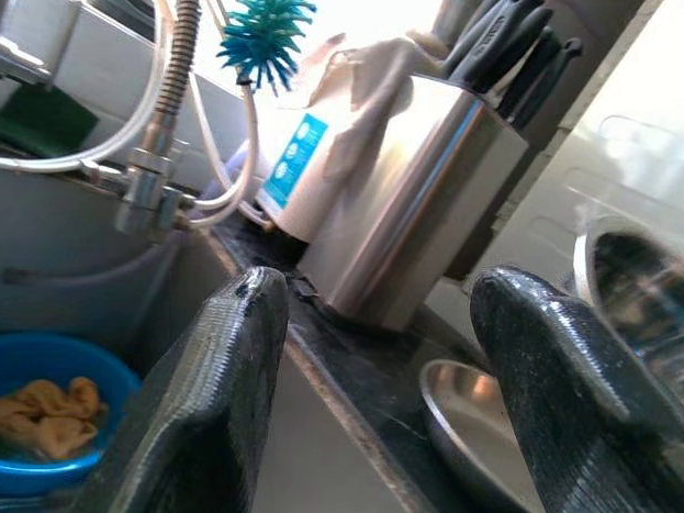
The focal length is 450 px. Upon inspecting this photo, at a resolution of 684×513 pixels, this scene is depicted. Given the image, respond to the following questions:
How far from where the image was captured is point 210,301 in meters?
0.079

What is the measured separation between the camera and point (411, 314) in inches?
17.48

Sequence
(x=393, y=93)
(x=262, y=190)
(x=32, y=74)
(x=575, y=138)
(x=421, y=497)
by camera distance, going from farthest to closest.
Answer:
(x=575, y=138)
(x=262, y=190)
(x=393, y=93)
(x=32, y=74)
(x=421, y=497)

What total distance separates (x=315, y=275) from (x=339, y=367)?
116 mm

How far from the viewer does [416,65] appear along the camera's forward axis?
17.03 inches

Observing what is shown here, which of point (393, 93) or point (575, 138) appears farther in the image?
point (575, 138)

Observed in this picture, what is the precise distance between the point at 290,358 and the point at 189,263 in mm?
181

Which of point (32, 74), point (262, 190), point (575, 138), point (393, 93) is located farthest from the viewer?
point (575, 138)

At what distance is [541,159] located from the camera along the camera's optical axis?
2.132 feet

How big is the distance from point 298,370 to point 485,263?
43.7 cm

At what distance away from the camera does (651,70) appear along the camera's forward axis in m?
0.568

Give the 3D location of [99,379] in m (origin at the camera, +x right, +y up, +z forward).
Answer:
(-0.248, -0.126, 0.449)

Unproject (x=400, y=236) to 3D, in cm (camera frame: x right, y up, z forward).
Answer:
(5.3, 1.8, 39.4)

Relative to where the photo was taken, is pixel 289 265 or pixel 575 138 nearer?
pixel 289 265

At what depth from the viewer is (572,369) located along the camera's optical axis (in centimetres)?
6.2

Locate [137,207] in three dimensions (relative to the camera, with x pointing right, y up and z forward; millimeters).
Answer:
(-127, 31, 272)

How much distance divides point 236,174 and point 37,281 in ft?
0.730

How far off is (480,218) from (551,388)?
380mm

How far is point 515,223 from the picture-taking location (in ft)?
2.157

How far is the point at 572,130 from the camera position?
0.627 meters

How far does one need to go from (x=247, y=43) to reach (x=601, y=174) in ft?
1.693

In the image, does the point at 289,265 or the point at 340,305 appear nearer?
the point at 340,305

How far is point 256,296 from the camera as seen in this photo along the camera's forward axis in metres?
0.077
